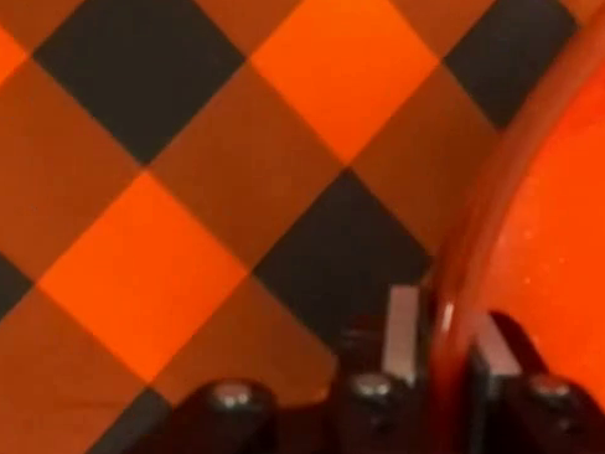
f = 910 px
what depth is the spot at column 84, row 210 at
8.9 inches
What depth would a depth sensor at the camera report for the spot at column 475, row 117?
10.2 inches
How far back from the lens is the spot at column 146, row 96?
9.0 inches
Checking: how far is the spot at column 226, row 318 from my camera right now?
9.5 inches
Estimate how far the spot at column 151, row 336 lies from the spot at column 84, row 210 in the physical scene.
1.5 inches
